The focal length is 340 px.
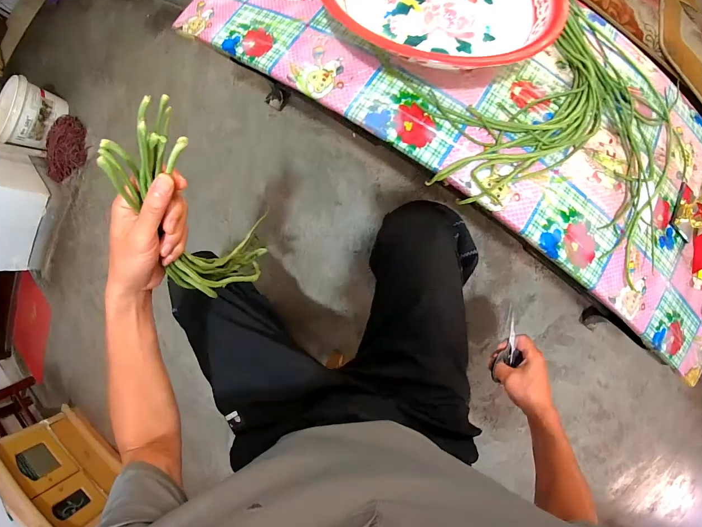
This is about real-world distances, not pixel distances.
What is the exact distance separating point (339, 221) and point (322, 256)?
0.11 m

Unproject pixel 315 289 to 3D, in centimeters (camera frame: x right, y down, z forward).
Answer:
(-10.0, 7.3, 96.1)

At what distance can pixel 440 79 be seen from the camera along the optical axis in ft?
1.39

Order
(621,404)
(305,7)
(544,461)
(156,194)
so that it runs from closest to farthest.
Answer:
(156,194) → (544,461) → (305,7) → (621,404)

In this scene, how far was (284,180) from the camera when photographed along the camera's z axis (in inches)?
38.48

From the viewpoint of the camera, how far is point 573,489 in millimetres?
321

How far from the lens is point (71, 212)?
1076 mm

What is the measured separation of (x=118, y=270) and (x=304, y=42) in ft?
1.37

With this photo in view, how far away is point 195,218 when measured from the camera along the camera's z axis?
1.03 m

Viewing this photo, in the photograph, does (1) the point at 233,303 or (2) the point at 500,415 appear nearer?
(1) the point at 233,303

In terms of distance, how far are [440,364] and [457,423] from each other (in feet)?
0.36

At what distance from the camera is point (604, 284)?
0.41 metres

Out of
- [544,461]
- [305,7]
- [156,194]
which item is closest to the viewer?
[156,194]

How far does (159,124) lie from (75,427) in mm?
1663

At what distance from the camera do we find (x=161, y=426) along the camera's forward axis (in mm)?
338

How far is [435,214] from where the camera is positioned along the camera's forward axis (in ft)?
1.51

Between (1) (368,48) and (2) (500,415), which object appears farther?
(2) (500,415)

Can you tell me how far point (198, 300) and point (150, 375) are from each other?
21.4 cm

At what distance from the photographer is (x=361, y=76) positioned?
0.44 meters

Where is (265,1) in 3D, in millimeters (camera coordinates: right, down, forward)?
(-154, -449, 452)

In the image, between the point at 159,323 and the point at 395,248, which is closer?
the point at 395,248

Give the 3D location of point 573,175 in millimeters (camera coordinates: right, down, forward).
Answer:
(324, -123, 409)

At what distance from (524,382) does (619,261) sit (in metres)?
0.24
